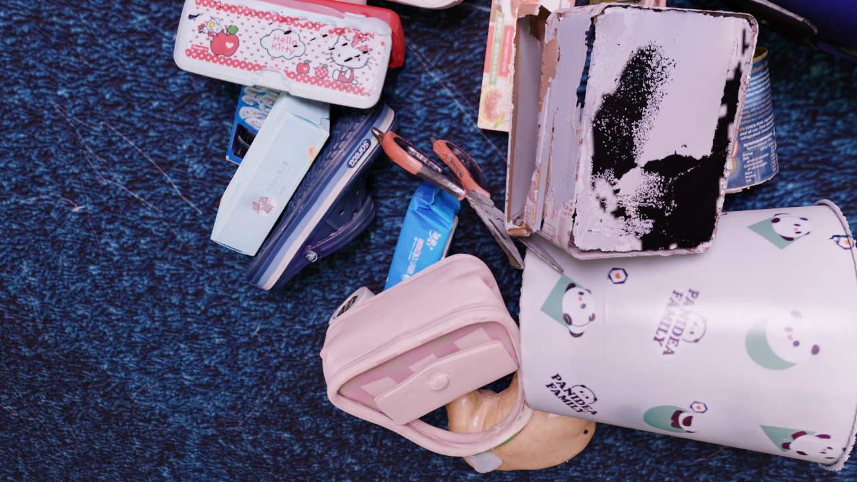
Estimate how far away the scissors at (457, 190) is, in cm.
56.6
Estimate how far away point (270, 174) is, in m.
0.61
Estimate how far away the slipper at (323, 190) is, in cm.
65.4
